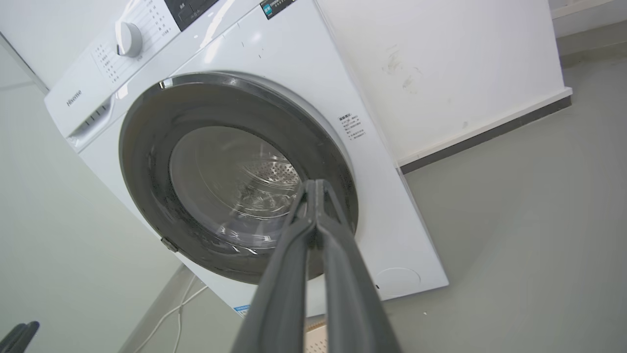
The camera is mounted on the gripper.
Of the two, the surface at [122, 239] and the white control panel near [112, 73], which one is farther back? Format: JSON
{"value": "surface at [122, 239]"}

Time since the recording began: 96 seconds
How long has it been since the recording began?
96 seconds

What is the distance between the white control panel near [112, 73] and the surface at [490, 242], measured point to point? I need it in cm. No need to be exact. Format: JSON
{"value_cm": 96}

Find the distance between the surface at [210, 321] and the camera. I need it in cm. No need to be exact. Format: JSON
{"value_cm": 100}

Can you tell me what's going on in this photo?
A gripper points toward a white front-loading appliance with a round dark-rimmed door, standing on a grey floor and appearing tilted in the view.

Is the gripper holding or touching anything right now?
It doesn't appear to be holding anything.

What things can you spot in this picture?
Washing machine, gripper, wall, floor, cable

